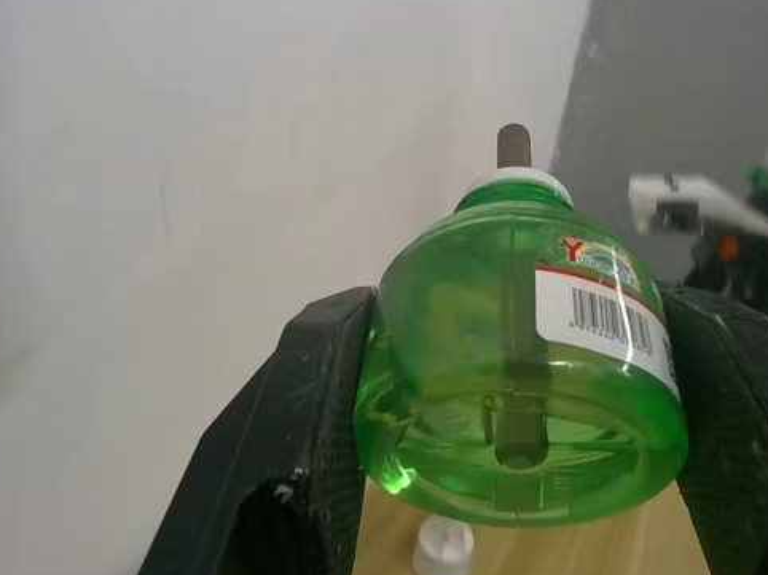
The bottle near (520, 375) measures 4.8 cm across.
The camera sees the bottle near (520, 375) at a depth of 6.8 cm.
